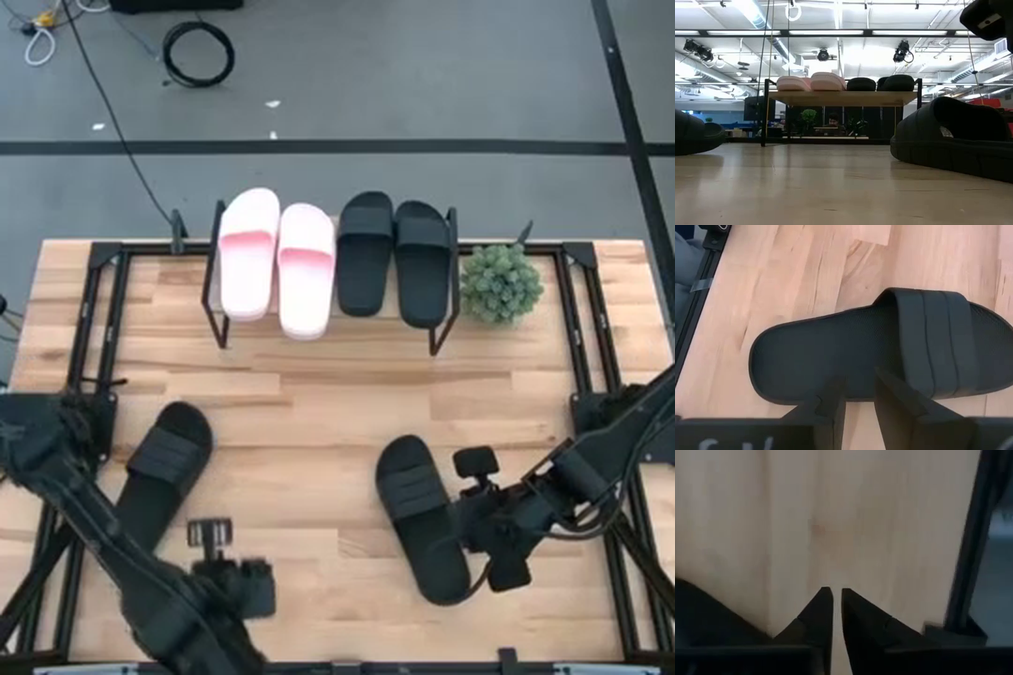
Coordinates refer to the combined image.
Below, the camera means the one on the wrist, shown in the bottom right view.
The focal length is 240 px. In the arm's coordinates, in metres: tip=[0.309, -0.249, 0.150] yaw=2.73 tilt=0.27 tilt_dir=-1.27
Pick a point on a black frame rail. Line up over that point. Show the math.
Black frame rail: at (972, 535)
Going straight down, the gripper lands at: (850, 556)
Gap right in the image ≈ 0.118 m
Gap up in the image ≈ 0.024 m
Image right, in the arm's axes = (cos(yaw), sin(yaw)) = (cos(2.73), sin(2.73)) = (-0.916, 0.400)
Image up, in the arm's axes = (-sin(yaw), cos(yaw)) = (-0.400, -0.916)
Move = gap right · image right + gap up · image up = 0.118 · (-0.916, 0.400) + 0.024 · (-0.400, -0.916) = (-0.118, 0.025) m
Goal = tip + move = (0.309, -0.249) + (-0.118, 0.025) = (0.191, -0.224) m
Length of the move = √((-0.118)² + 0.025²) = 0.121 m
Already lined up (within 0.02 m)? 0.121 ≥ 0.02, so no
